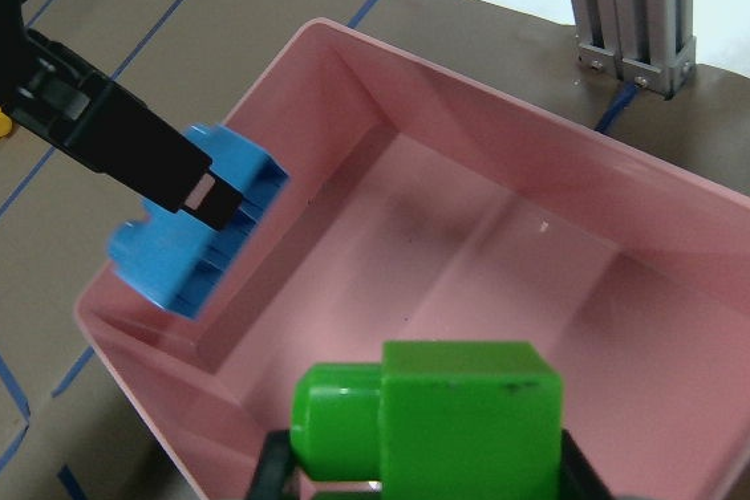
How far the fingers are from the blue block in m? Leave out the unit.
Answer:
0.190
